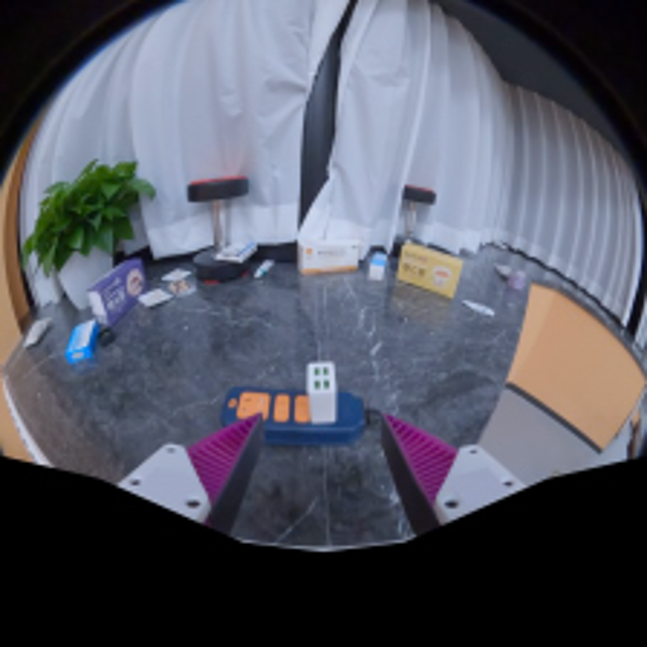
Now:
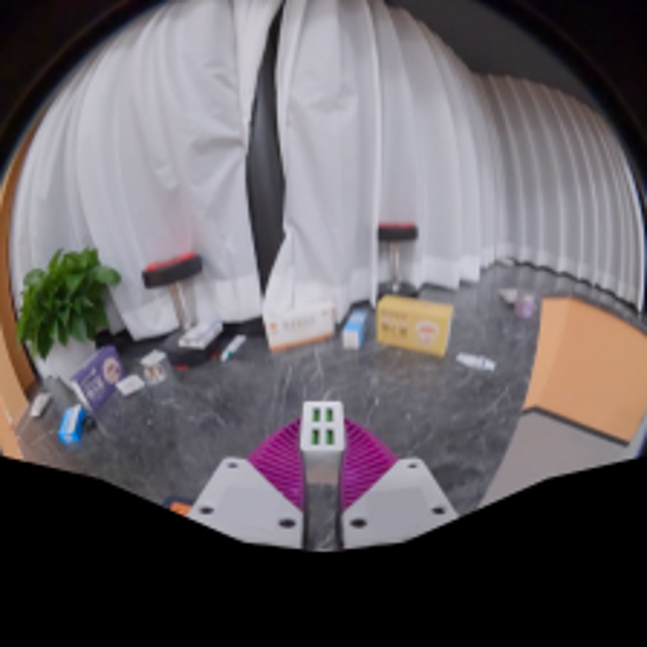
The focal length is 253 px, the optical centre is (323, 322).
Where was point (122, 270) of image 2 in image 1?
[159, 186]
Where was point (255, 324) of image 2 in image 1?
[288, 250]
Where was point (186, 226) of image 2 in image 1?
[239, 151]
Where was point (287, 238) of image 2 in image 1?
[330, 179]
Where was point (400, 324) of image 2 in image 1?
[419, 266]
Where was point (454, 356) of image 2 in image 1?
[461, 300]
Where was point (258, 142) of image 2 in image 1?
[317, 95]
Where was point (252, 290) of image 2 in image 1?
[291, 217]
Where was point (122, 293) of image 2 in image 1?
[154, 209]
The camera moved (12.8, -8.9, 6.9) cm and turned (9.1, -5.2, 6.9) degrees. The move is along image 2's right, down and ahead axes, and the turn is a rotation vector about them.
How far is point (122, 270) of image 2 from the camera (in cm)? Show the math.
Match in image 1: (159, 186)
Lens distortion: too large to triangulate
Depth by eye ≈ 52.5 cm
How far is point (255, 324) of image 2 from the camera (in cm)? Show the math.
Match in image 1: (288, 250)
Lens distortion: small
Corrected for the turn = (288, 250) rotated by (-9.1, 5.2, -6.9) degrees = (306, 295)
Shift in x = 306 − 255 = 51 px
Pixels from centre = 306 − 323 = -17 px
Depth = (focal length × move right − pixels from centre × move ahead) / shift = (253 × 12.8 − (-17) × 6.9) / 51 = (3238.4 − (-117.3)) / 51 = 3355.7 / 51 = 65.8 cm
